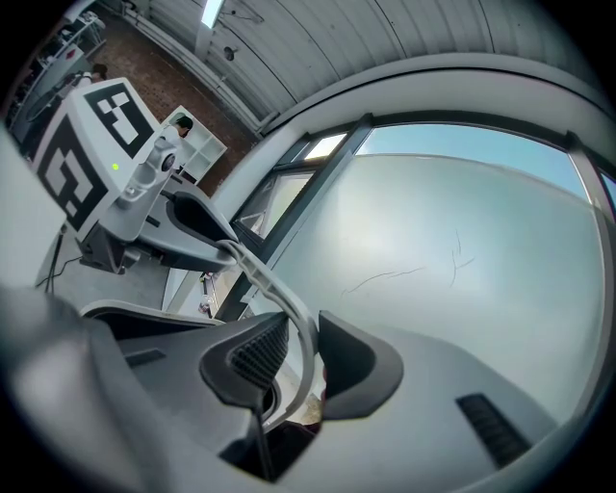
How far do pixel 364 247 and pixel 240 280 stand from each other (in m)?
0.715

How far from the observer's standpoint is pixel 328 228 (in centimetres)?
78.2

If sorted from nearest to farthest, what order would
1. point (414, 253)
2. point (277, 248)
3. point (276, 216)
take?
point (414, 253)
point (277, 248)
point (276, 216)

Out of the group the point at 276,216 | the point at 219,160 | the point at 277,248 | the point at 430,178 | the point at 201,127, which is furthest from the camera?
the point at 219,160

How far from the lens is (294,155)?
1.725 meters

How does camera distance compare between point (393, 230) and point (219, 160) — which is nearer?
point (393, 230)

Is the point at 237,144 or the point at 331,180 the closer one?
the point at 331,180

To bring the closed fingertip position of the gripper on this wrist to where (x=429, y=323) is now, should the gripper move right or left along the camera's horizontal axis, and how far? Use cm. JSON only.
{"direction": "right", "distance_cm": 39.3}

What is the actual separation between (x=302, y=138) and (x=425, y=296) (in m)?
2.118

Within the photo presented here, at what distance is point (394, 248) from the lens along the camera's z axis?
522 millimetres

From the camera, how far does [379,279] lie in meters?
0.500

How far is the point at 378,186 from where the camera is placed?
0.720m

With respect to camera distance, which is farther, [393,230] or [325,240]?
[325,240]

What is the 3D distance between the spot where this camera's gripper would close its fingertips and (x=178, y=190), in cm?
16.4

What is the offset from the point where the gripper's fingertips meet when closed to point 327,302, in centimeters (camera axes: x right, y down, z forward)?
(9.8, 20.3, 46.5)

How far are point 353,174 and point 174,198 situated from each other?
0.984 m

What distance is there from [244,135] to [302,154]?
4.712 ft

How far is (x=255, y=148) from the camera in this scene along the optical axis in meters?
1.943

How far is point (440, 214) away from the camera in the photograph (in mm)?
462

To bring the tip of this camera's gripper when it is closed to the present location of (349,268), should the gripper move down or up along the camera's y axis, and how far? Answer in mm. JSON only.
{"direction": "down", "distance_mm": 62}

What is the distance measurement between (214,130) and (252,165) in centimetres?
140.5

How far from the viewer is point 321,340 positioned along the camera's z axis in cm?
9.1

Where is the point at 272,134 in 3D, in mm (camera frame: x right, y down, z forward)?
(-468, -1521, 1774)

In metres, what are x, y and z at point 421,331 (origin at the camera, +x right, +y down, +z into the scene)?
(0.359, 0.283, 0.338)

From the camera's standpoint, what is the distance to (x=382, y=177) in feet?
2.405

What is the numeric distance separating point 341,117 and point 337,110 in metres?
0.098

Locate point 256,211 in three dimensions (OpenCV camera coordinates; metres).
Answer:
(-0.569, -0.343, 1.615)
